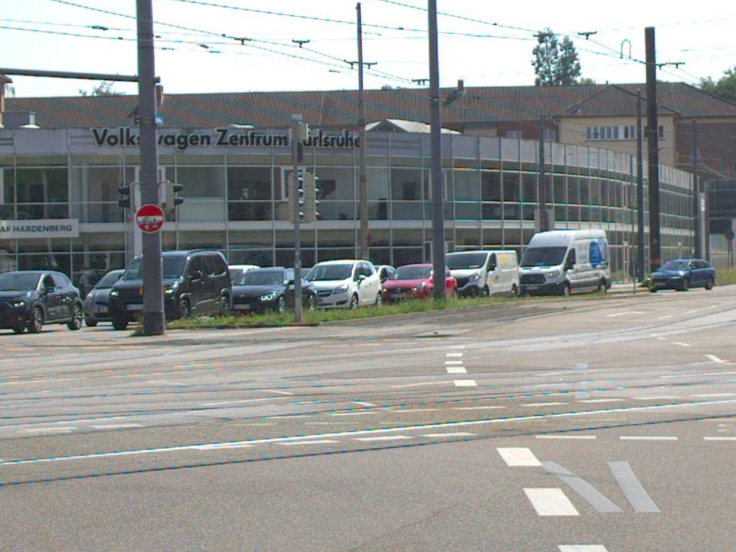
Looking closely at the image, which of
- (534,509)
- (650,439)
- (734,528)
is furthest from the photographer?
(650,439)

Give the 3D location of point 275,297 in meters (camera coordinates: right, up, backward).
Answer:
(-2.44, -0.57, -65.91)

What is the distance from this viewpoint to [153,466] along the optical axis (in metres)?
18.3

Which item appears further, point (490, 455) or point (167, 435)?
point (167, 435)

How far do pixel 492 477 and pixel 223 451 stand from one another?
3093mm

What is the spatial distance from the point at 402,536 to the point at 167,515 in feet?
5.51

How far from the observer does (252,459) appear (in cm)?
1878

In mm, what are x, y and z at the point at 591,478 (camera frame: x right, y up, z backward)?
(1534, -1380, -17184)

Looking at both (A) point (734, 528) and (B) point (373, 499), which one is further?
(B) point (373, 499)

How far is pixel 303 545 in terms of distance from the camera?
45.4 feet

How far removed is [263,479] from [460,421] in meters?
5.75

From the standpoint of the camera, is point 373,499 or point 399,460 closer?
point 373,499

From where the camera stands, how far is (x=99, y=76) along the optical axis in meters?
52.6

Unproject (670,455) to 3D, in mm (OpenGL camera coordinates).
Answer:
(2294, -1355, -18958)

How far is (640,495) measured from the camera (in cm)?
1637

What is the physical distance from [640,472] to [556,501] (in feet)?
6.41

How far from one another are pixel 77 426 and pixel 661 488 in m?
7.73

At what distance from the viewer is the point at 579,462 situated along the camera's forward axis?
18369mm

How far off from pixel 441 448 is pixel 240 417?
461cm

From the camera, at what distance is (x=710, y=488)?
54.8ft

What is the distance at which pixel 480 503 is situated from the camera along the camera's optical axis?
15.9 m

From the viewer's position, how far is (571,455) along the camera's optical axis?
62.2 feet

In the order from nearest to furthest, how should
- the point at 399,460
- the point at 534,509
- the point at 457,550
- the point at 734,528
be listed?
1. the point at 457,550
2. the point at 734,528
3. the point at 534,509
4. the point at 399,460
